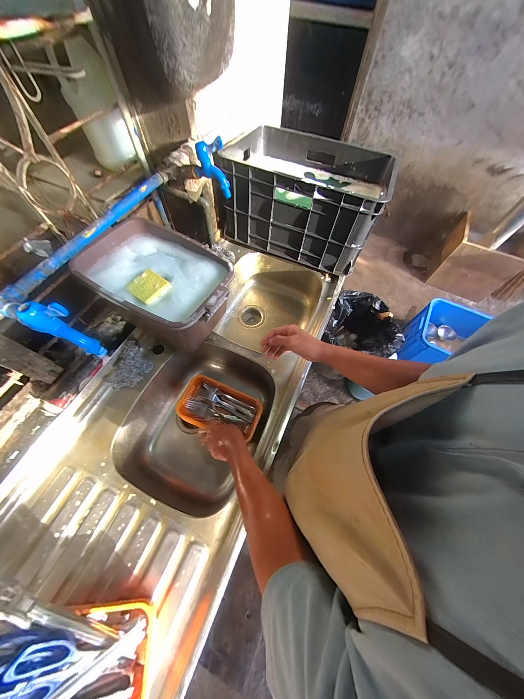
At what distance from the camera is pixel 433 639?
0.127 metres

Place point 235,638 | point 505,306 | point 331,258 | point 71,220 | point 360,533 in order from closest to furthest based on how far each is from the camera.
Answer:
point 360,533 → point 71,220 → point 331,258 → point 235,638 → point 505,306

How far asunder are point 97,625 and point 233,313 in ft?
2.673

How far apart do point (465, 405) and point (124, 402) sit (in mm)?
670

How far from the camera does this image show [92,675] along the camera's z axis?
339 mm

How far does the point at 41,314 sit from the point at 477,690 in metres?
0.468

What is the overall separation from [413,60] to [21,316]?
223.3 centimetres

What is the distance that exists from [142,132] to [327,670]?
3.413ft

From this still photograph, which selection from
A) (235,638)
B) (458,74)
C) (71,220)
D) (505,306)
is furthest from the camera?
(505,306)

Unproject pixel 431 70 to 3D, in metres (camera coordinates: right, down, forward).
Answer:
(0.962, -1.582, 1.276)

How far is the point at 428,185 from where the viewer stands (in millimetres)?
1582

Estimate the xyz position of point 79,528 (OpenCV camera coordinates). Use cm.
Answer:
(-37.7, 37.0, 46.4)

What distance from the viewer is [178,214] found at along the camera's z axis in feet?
2.650

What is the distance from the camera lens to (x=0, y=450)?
524 millimetres

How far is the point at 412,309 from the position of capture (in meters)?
1.565

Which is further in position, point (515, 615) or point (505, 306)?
point (505, 306)

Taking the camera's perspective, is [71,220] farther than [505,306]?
No

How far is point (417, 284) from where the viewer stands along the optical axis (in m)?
1.708

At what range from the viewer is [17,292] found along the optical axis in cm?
36.2

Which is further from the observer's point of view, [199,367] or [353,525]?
[199,367]

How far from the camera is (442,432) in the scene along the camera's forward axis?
203 mm

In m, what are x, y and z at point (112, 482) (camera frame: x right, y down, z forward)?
(-0.336, 0.297, 0.505)

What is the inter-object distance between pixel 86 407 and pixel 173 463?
0.885 feet
